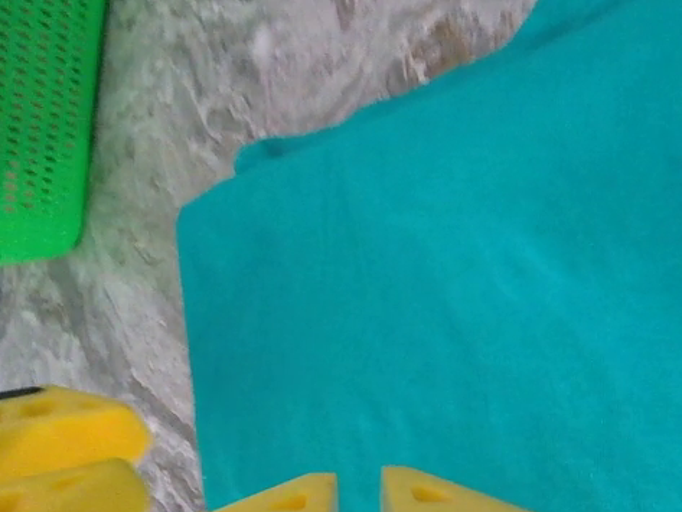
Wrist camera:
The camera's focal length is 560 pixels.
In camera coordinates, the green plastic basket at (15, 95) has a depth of 36.0 centimeters.
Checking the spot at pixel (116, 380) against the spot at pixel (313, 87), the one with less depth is the spot at pixel (313, 87).
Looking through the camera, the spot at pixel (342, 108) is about 24.3 centimeters away.
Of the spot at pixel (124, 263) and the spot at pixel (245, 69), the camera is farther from the spot at pixel (124, 263).
